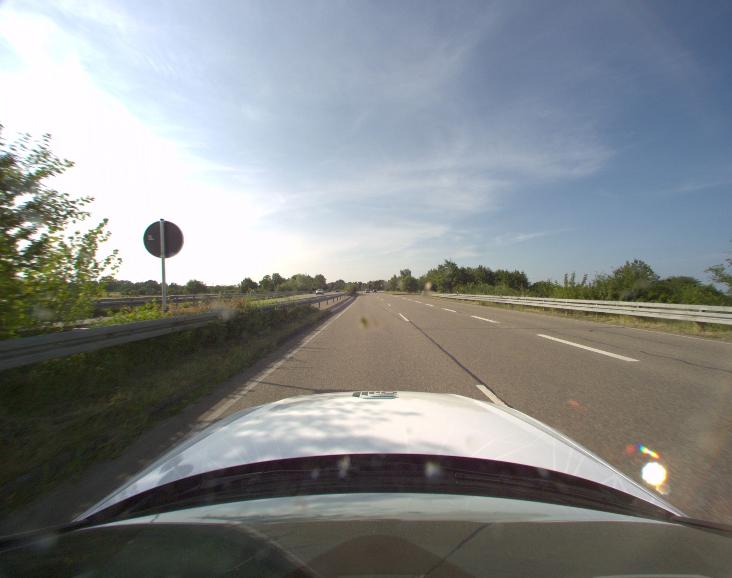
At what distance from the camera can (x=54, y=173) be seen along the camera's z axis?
2.51 m

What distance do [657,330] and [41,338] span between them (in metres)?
14.7

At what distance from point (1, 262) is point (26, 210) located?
544 mm

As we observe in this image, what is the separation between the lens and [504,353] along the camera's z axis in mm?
6344

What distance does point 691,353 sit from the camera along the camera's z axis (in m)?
6.17

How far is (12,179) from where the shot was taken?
7.79 feet

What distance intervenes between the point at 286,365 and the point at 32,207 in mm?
4038

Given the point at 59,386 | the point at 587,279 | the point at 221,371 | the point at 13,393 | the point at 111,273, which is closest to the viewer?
the point at 13,393

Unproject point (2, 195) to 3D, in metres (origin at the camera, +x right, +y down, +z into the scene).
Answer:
(-3.64, -0.90, 2.71)

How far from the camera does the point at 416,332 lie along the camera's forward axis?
31.2ft

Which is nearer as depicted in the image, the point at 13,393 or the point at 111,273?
the point at 13,393

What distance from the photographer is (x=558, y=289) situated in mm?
20281

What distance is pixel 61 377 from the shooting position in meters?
3.42

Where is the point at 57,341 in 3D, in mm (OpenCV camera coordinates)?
(-3812, 643, 3326)

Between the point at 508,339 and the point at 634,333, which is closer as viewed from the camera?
the point at 508,339

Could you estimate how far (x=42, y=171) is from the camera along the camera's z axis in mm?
2467

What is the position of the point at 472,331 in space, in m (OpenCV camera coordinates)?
(3.47, 1.51, 9.41)

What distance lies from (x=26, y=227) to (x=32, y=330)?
122cm

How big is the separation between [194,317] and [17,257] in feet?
10.7

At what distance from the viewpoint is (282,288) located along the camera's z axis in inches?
3054

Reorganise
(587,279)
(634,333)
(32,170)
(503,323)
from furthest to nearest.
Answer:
(587,279)
(503,323)
(634,333)
(32,170)

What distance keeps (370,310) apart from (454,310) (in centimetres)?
562

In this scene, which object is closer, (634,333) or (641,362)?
(641,362)
